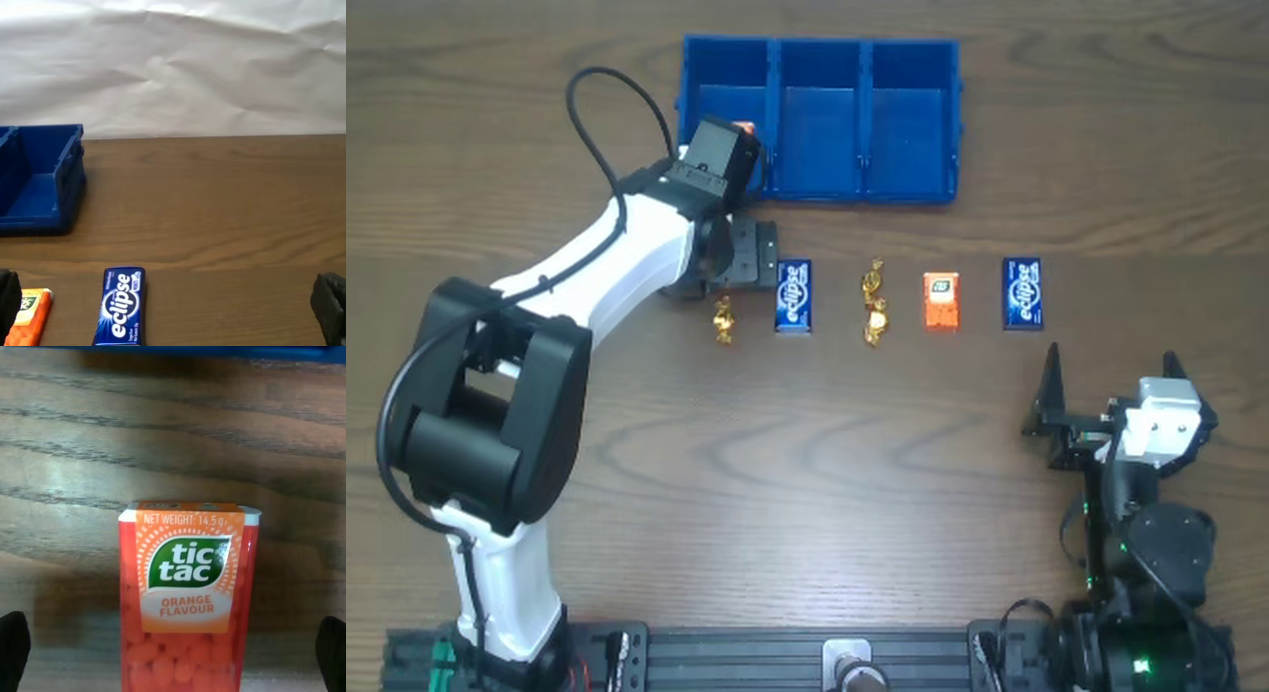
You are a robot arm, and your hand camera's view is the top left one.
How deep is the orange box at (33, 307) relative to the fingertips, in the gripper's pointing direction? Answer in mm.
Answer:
107 mm
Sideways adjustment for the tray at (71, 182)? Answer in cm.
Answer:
Left 12.8 cm
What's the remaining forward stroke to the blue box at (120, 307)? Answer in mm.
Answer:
104 mm
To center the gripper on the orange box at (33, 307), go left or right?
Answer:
Left
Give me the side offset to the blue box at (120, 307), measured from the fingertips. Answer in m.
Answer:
Left 0.043 m
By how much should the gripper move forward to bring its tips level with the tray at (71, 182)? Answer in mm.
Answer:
267 mm
